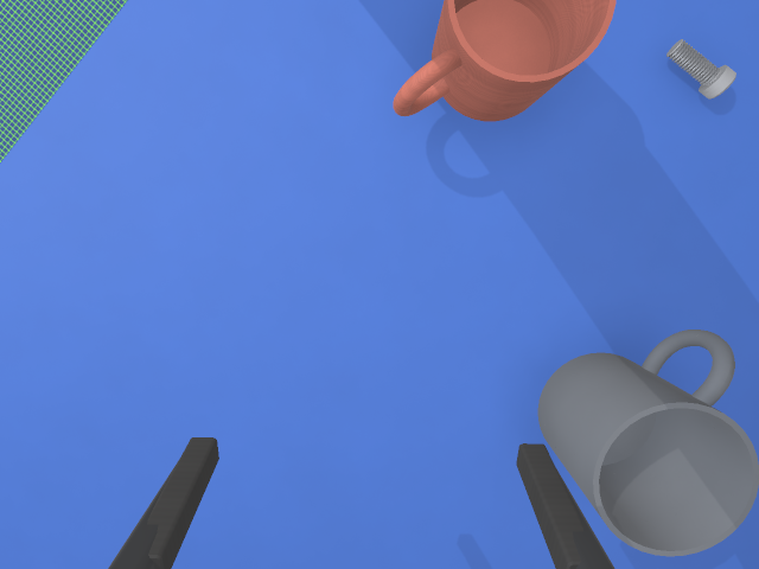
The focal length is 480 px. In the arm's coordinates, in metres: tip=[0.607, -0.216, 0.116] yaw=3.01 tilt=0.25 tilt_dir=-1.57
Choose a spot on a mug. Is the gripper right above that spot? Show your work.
Mug: pixel (659, 456)
Where the gripper would land: (380, 329)
Offset right in the picture: about 0.185 m
Offset up in the picture: about -0.074 m
Picture right, in the arm's axes = (cos(yaw), sin(yaw)) = (cos(3.01), sin(3.01)) = (-0.991, 0.131)
Picture up, in the arm's axes = (-sin(yaw), cos(yaw)) = (-0.131, -0.991)
Move = offset right * picture right + offset up * picture up = 0.185 * (-0.991, 0.131) + (-0.074) * (-0.131, -0.991) = (-0.174, 0.098) m
New position = tip + move = (0.607, -0.216) + (-0.174, 0.098) = (0.433, -0.118) m
Distance to move = sqrt((-0.174)^2 + 0.098^2) = 0.200 m
Lined up (within 0.02 m)? 0.200 >= 0.02, so no
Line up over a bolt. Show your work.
Bolt: pixel (702, 69)
Where the gripper would land: (380, 329)
Offset right in the picture: about 0.193 m
Offset up in the picture: about 0.171 m
Picture right, in the arm's axes = (cos(yaw), sin(yaw)) = (cos(3.01), sin(3.01)) = (-0.991, 0.131)
Picture up, in the arm's axes = (-sin(yaw), cos(yaw)) = (-0.131, -0.991)
Move = offset right * picture right + offset up * picture up = 0.193 * (-0.991, 0.131) + 0.171 * (-0.131, -0.991) = (-0.214, -0.144) m
New position = tip + move = (0.607, -0.216) + (-0.214, -0.144) = (0.393, -0.360) m
Distance to move = sqrt((-0.214)^2 + (-0.144)^2) = 0.258 m
Lined up before moving (within 0.02 m)? 0.258 >= 0.02, so no
